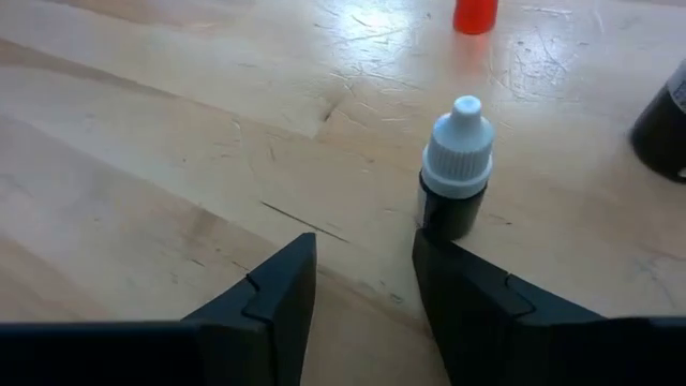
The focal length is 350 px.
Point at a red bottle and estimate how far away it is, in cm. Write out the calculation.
Pixel: (473, 19)
Endpoints: (453, 17), (495, 17)
Apparent span = 495 - 453 = 42 px
Actual span ~ 1.6 cm
Depth = focal length * actual span / apparent span = 350 * 1.6 / 42 = 13.3 cm
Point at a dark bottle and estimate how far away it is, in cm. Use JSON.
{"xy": [658, 134], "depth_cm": 9.5}
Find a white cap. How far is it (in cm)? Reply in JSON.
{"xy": [461, 169], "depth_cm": 7.6}
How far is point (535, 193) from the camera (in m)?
0.097
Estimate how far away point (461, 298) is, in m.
0.075
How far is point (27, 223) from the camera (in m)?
0.116
